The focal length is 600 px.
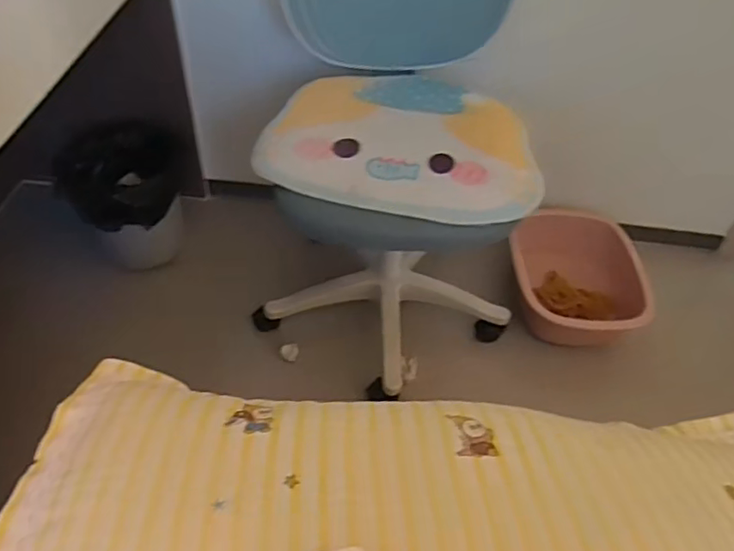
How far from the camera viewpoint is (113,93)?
1.277 m

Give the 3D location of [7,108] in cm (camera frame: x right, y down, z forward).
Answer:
(-41.7, -19.4, 69.4)

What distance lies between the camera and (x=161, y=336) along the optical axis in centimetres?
145.9

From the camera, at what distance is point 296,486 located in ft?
1.417

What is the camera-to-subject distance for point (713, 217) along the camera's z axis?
1.643 metres

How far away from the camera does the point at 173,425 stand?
481mm

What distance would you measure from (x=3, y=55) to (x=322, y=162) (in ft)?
1.496

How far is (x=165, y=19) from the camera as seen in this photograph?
1.257 metres

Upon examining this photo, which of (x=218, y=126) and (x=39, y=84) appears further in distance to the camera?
(x=218, y=126)

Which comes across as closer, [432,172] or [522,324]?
[432,172]

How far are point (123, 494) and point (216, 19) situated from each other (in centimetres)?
115.6

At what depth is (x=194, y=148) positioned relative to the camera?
1456mm

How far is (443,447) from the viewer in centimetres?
47.1

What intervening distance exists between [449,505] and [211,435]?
0.189m

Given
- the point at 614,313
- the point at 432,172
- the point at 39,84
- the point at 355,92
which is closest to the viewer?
the point at 39,84

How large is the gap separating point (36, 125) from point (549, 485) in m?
1.184

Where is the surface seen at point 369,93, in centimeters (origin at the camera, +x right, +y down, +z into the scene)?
(0.4, -34.3, 113.2)

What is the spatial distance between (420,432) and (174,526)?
19.3 cm

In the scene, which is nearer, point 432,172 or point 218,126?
point 432,172

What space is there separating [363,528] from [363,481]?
38 millimetres

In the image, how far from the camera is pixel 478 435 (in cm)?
48.6

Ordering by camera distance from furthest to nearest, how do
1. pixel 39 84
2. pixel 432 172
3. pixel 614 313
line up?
1. pixel 614 313
2. pixel 432 172
3. pixel 39 84

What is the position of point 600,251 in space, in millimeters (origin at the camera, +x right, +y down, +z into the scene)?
(548, -57, 1420)
